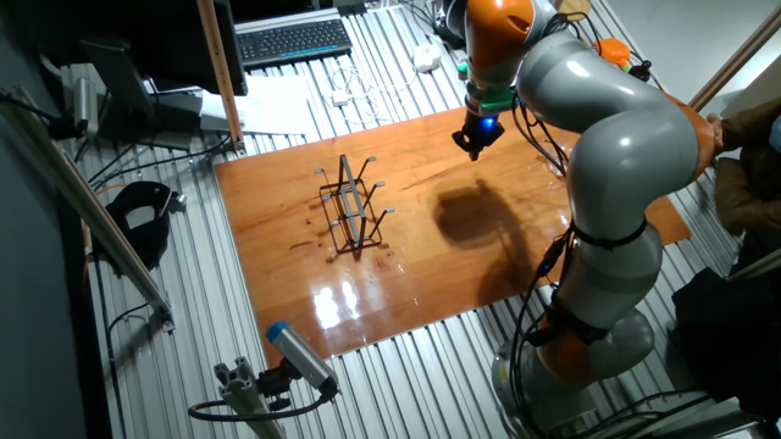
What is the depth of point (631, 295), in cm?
88.3
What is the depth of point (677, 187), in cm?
78.5
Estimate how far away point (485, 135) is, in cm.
127.5
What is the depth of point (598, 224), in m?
0.81
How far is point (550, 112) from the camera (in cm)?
89.5
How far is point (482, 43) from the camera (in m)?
1.03
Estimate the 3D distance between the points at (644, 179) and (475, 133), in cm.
54.8
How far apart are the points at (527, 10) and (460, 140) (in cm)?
34.5
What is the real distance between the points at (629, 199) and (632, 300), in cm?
20.9
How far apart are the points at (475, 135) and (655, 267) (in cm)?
52.7
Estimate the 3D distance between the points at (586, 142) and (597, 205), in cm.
9.1
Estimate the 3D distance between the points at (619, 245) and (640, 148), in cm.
16.0
